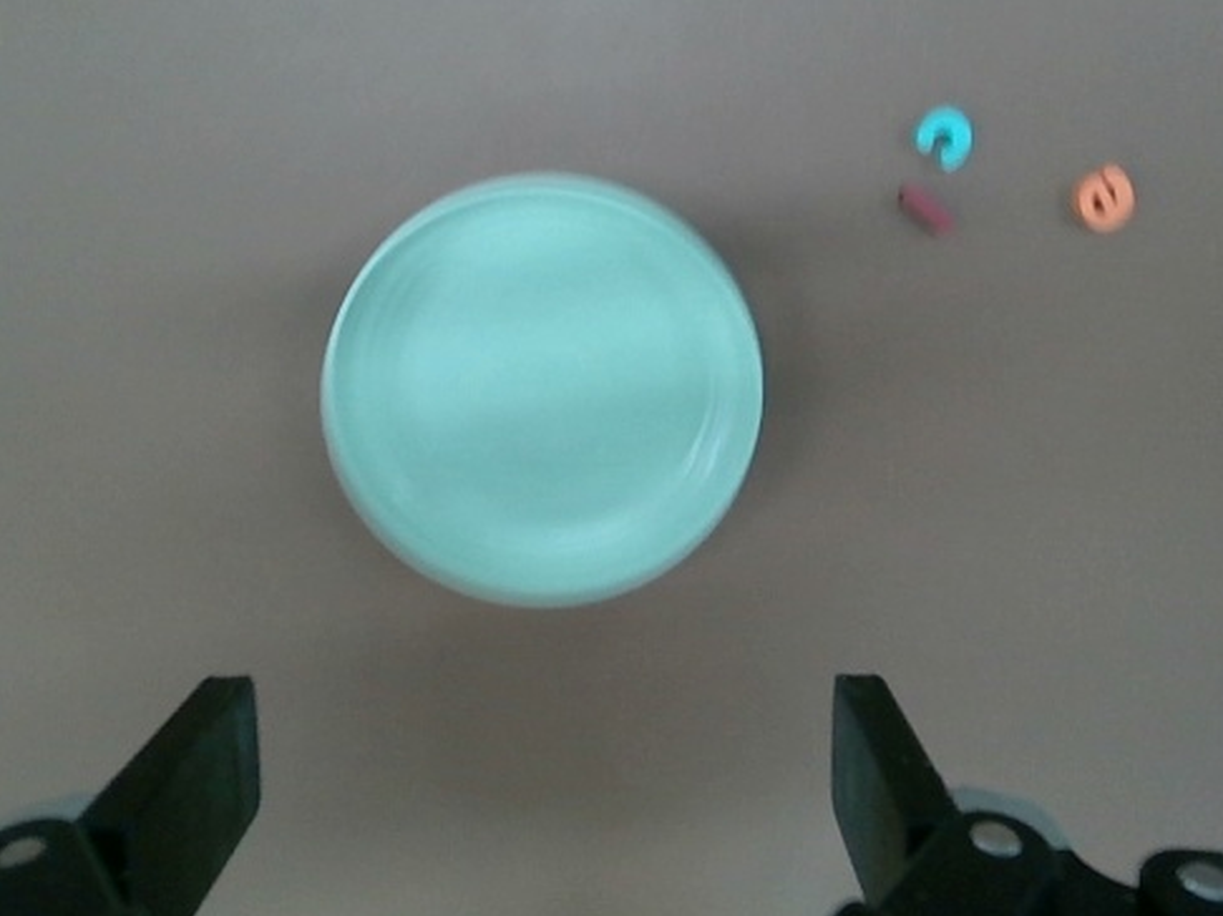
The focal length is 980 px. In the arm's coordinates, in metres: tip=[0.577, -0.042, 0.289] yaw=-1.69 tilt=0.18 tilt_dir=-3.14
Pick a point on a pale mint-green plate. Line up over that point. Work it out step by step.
Pale mint-green plate: pixel (542, 373)
Where the gripper would land: (570, 292)
Offset right in the image: about -0.014 m
Offset up in the image: about -0.039 m
Image right, in the arm's axes = (cos(yaw), sin(yaw)) = (cos(-1.69), sin(-1.69)) = (-0.119, -0.993)
Image up, in the arm's axes = (-sin(yaw), cos(yaw)) = (0.993, -0.119)
Move = offset right * image right + offset up * image up = -0.014 * (-0.119, -0.993) + (-0.039) * (0.993, -0.119) = (-0.037, 0.019) m
New position = tip + move = (0.577, -0.042) + (-0.037, 0.019) = (0.540, -0.023) m
Length of the move = sqrt((-0.037)^2 + 0.019^2) = 0.042 m
Lined up to begin with (within 0.02 m)? 0.042 >= 0.02, so no
